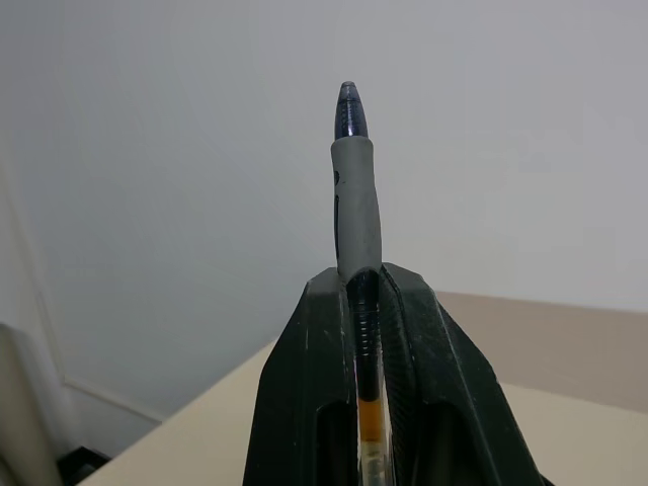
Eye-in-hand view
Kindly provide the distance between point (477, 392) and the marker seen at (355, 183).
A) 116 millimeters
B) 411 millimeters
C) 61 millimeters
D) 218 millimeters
C)

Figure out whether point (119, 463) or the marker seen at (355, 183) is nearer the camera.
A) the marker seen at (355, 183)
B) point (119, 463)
A)

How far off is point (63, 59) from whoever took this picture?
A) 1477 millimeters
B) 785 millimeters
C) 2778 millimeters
B)

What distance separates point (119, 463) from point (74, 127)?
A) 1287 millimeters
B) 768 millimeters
B)

